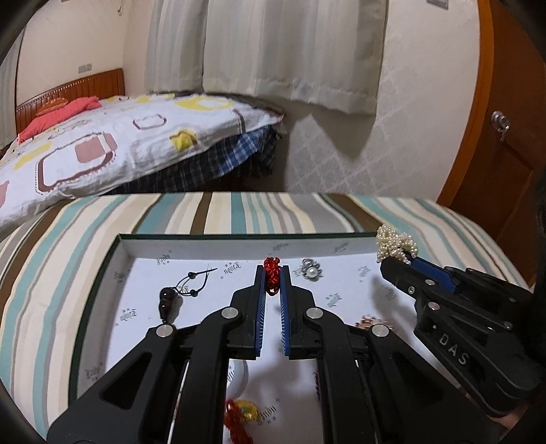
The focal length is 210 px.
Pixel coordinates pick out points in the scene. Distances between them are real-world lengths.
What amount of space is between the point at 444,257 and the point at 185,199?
44.2cm

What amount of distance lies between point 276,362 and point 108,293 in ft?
0.55

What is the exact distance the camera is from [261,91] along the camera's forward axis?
2.313 ft

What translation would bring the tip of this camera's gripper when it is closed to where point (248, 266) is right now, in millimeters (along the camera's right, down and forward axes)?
(-25, 13, 85)

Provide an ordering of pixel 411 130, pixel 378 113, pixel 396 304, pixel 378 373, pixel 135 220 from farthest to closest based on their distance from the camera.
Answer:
1. pixel 378 113
2. pixel 411 130
3. pixel 135 220
4. pixel 396 304
5. pixel 378 373

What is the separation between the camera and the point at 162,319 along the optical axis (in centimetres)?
14.8

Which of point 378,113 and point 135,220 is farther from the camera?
point 378,113

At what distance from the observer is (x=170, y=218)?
0.844 feet

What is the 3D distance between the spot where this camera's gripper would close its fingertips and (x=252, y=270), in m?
0.09

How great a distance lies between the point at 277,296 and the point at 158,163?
488 mm

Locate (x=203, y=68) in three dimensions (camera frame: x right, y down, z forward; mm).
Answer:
(-374, -819, 870)

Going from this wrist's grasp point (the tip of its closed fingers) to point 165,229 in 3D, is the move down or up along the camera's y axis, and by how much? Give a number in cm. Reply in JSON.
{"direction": "up", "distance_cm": 2.5}

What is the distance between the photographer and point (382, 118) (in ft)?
2.02

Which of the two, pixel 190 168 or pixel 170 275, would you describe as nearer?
pixel 170 275

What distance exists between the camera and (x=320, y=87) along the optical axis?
63.4cm

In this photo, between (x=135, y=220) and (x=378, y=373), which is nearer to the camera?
(x=378, y=373)

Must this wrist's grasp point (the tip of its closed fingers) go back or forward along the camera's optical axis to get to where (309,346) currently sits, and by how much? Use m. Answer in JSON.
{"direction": "back", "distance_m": 0.066}

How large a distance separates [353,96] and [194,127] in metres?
0.52

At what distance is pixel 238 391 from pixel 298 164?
0.90 meters

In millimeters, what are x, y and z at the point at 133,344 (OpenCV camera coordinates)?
(-119, 106, 127)

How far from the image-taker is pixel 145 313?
6.02 inches

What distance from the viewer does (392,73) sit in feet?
1.66

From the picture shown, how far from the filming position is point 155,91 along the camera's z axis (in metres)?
1.06

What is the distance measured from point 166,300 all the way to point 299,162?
33.46 inches

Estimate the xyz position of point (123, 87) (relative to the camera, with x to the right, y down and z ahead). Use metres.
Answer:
(-1.679, -1.500, 1.551)

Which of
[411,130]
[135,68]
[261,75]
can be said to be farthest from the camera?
[135,68]

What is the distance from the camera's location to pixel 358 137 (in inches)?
27.74
